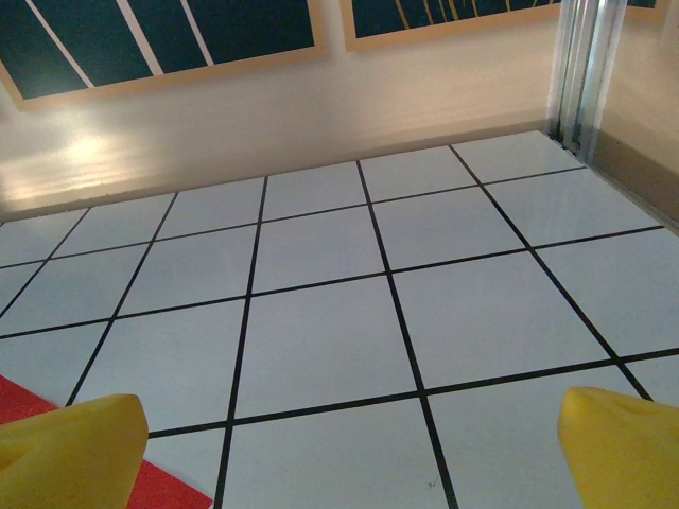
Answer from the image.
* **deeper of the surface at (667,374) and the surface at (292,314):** The surface at (292,314).
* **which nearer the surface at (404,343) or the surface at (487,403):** The surface at (487,403).
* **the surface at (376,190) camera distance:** 39.4 centimeters.
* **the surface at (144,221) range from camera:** 41.5 centimeters.
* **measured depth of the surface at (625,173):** 41.5 centimeters.
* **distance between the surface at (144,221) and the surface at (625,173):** 48.2 centimeters.
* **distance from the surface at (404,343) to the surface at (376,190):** 18.9 centimeters.
